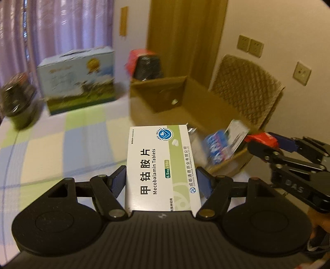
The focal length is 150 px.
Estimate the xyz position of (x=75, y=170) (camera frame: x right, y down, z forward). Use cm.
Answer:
(-21.9, 9.6, 33.4)

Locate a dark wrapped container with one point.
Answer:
(19,99)

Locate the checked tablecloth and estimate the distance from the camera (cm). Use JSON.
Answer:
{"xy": [61, 145], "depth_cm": 38.4}

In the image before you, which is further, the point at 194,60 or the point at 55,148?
the point at 194,60

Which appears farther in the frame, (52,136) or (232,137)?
(52,136)

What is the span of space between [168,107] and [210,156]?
268 mm

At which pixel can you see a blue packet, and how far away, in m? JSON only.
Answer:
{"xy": [216, 147], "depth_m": 0.348}

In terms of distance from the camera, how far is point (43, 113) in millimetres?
473

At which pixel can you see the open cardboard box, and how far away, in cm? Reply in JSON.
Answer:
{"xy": [163, 99], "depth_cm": 51.7}

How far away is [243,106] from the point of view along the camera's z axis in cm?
75.1

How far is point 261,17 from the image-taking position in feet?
1.68

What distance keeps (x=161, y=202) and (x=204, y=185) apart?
0.04 meters

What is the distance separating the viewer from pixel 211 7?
0.63 m

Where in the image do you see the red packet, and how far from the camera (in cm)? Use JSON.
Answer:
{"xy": [261, 139], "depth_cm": 16.9}

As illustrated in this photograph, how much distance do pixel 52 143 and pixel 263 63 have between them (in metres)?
0.98

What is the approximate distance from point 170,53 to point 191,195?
764mm

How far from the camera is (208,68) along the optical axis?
3.051ft

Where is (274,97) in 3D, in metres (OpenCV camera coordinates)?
(0.529, -0.165, 0.574)

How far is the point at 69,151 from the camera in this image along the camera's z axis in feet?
1.23

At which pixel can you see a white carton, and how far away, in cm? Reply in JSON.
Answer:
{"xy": [237, 132], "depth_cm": 34.5}

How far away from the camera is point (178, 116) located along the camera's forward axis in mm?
546

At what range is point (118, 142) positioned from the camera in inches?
16.67

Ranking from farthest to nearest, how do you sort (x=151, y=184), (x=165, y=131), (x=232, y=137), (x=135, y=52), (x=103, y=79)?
(x=135, y=52)
(x=103, y=79)
(x=232, y=137)
(x=165, y=131)
(x=151, y=184)
